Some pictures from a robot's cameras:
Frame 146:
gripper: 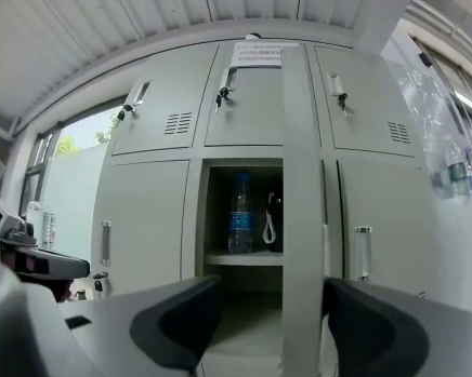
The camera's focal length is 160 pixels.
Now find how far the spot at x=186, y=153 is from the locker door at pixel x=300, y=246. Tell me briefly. They're about 34.8 cm apart.
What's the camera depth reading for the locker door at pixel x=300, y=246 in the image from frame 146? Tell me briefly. Roughly 8.4 cm.
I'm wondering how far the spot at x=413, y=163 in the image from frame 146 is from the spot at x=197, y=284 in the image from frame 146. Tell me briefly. Roughly 51.2 cm in a straight line.
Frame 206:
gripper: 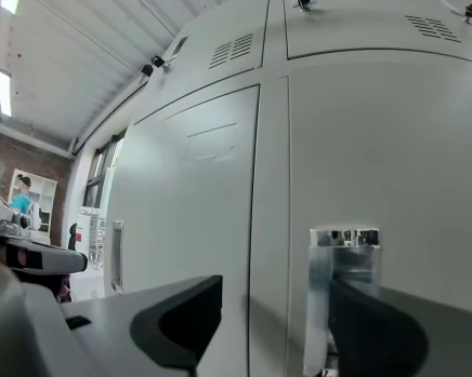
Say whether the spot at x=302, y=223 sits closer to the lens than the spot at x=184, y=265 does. Yes.
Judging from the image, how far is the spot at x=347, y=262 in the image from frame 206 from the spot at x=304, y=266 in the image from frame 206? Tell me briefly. Just about 2.7 cm.
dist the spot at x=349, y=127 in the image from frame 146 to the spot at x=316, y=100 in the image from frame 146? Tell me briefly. Approximately 11.1 cm.
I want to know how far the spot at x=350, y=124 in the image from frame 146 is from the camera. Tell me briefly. Looks like 32.3 cm.
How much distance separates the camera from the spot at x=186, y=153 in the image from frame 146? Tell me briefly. The depth is 37.7 cm.
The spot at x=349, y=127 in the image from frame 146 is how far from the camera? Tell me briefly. The camera is 32.2 cm from the spot at x=349, y=127 in the image from frame 146.
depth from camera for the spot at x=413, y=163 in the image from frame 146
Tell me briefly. Maybe 26.5 cm.
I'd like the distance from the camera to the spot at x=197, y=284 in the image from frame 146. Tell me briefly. Approximately 7.4 cm.
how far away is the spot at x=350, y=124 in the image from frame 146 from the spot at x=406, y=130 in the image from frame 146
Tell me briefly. About 19.2 cm.
